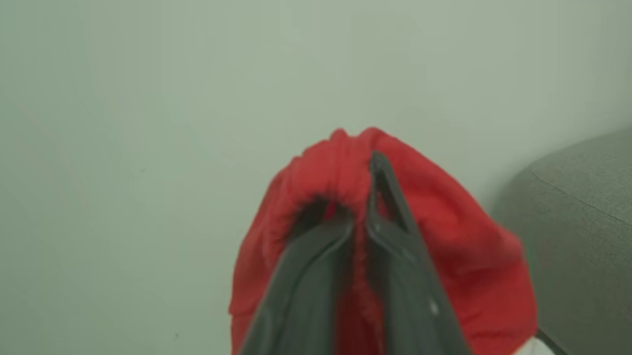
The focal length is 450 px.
Input: How much larger is the depth of the point at (x=121, y=237) than that of the point at (x=132, y=54)?
1. 26.5 cm
2. 12.3 cm
3. 8.4 cm
4. 18.1 cm
Output: 3. 8.4 cm
Input: I need the actual distance from the point at (x=229, y=206) to the point at (x=58, y=106), not the on-screen one.
1. 10.9 cm
2. 23.2 cm
3. 5.1 cm
4. 2.4 cm
Output: 2. 23.2 cm
Input: Could you figure out which of the point at (x=198, y=60) and the point at (x=229, y=206) is farther away?
1. the point at (x=198, y=60)
2. the point at (x=229, y=206)
Output: 2. the point at (x=229, y=206)
Input: In this picture, how far from the camera is the point at (x=58, y=106)?
1. 140.4 cm
2. 29.8 cm
3. 83.7 cm
4. 49.9 cm
Output: 4. 49.9 cm
Input: I need the actual distance from the point at (x=121, y=237) to the point at (x=323, y=10), not the on-screen one.
1. 18.8 cm
2. 38.1 cm
3. 9.3 cm
Output: 2. 38.1 cm
Input: What's the depth of the point at (x=267, y=86) in this frame?
1. 55.9 cm
2. 34.0 cm
Output: 1. 55.9 cm
Input: Camera-to-point at (x=323, y=10) range?
1. 103.0 cm
2. 28.1 cm
3. 53.8 cm
Output: 3. 53.8 cm
